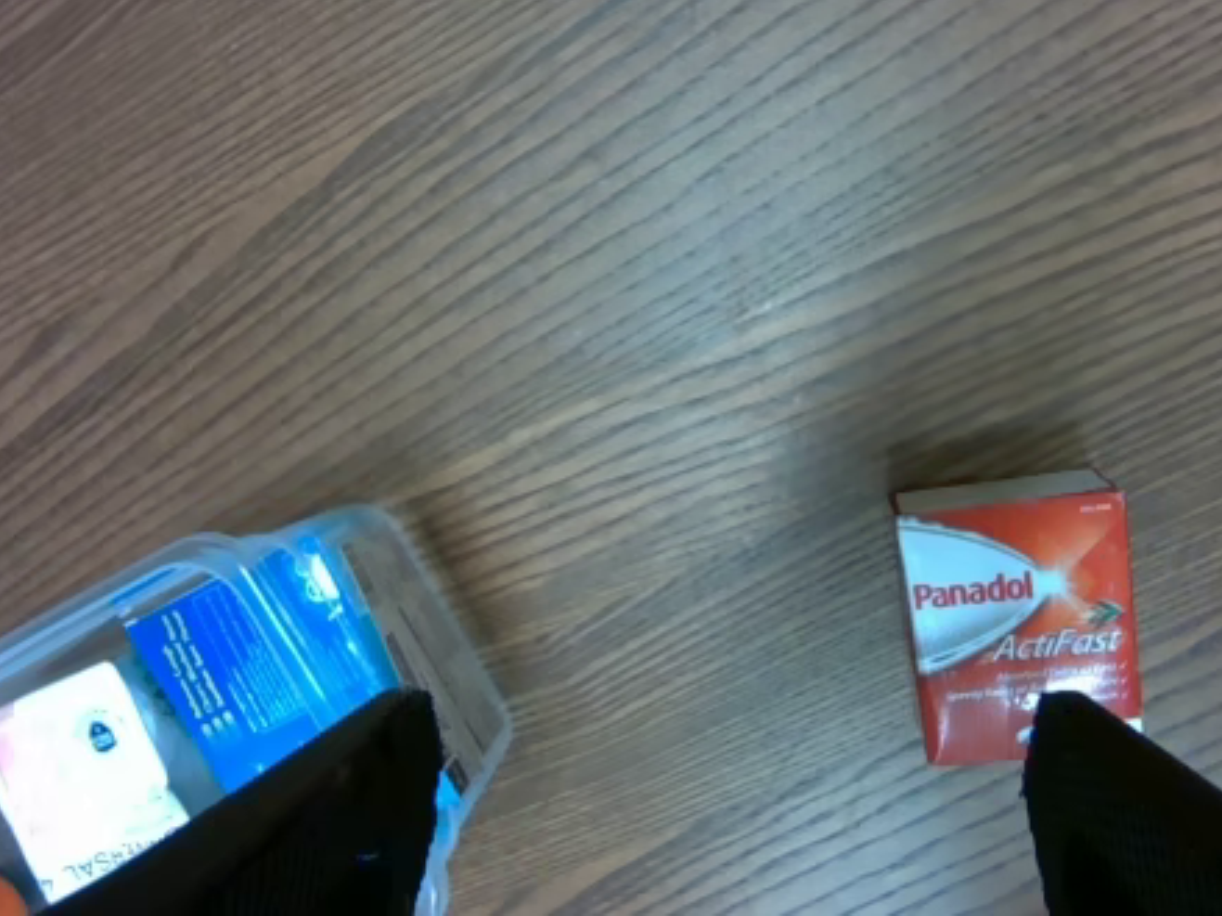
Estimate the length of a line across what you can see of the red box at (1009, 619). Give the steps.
Physical size ≈ 6.9 cm
Edge pixels: (910, 632), (1131, 605)
Size in the image = sqrt((1131 - 910)^2 + (632 - 605)^2) = 223 px
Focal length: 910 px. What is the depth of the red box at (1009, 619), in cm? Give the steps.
Depth = focal length * physical size / size in the image = 910 * 6.9 / 223 = 28.2 cm
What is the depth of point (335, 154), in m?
0.33
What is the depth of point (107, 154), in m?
0.34
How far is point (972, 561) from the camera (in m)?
0.29
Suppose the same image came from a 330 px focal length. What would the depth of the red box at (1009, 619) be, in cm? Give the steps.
Depth = focal length * physical size / size in the image = 330 * 6.9 / 223 = 10.2 cm
